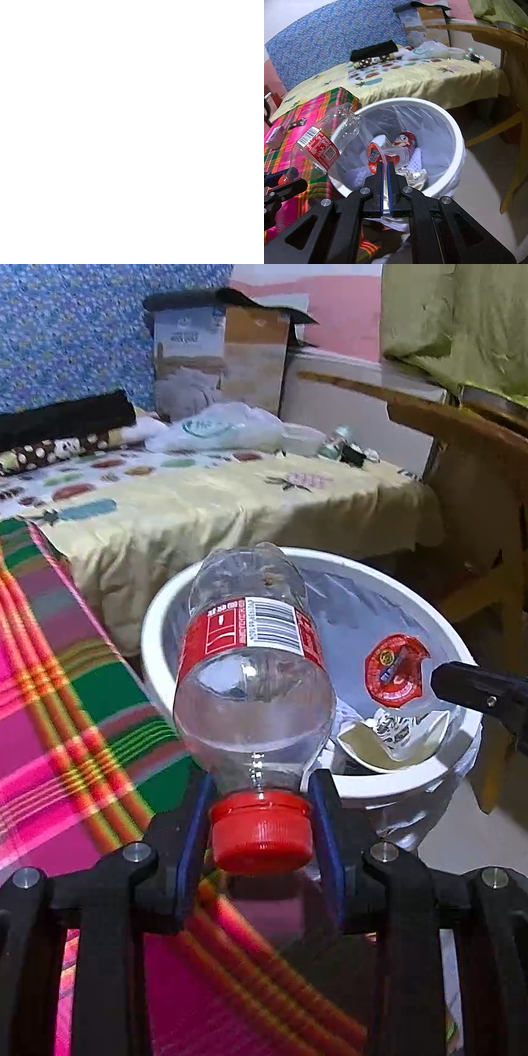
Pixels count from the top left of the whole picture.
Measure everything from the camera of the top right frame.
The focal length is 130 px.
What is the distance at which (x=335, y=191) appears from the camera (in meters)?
0.173

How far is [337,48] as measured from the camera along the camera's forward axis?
1.041 metres

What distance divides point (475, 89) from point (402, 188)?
741 mm

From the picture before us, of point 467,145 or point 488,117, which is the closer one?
point 467,145

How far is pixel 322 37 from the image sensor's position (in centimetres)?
89.0

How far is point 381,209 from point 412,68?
2.528ft

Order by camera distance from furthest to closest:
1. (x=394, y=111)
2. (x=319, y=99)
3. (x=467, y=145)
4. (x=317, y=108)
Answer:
(x=467, y=145), (x=319, y=99), (x=317, y=108), (x=394, y=111)

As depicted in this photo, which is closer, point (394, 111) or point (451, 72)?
point (394, 111)

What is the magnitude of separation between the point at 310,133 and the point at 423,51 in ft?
3.205

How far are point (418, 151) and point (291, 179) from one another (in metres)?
0.269

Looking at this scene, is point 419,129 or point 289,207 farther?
point 419,129

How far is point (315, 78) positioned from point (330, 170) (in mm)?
1338

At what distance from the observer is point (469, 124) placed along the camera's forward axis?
2.833 ft

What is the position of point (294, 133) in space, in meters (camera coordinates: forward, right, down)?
(0.284, -0.300, 0.002)

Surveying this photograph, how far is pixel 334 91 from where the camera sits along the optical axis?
1.392 feet

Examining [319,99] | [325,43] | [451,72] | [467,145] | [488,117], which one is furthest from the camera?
[325,43]

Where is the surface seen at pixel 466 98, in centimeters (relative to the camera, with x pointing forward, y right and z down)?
(62.5, 41.5, -19.1)

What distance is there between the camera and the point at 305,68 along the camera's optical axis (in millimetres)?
1037

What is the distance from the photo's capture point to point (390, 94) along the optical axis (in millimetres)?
551

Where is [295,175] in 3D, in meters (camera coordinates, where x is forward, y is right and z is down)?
(0.107, -0.118, 0.053)

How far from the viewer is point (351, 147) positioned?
0.872 ft

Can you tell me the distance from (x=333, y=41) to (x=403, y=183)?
4.953 ft

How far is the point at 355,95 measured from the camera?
552 millimetres
